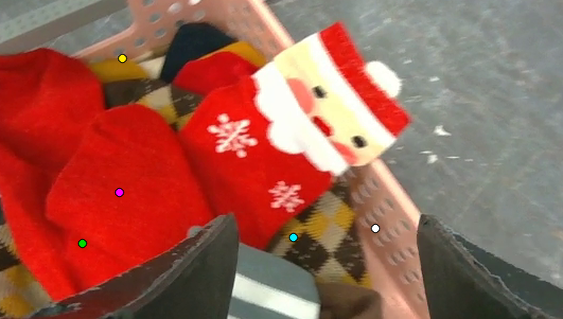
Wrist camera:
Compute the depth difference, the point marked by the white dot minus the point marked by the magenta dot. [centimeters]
7.5
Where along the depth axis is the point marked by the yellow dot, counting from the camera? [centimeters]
31.0
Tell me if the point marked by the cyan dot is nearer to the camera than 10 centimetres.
no
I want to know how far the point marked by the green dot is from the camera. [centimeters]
21.5
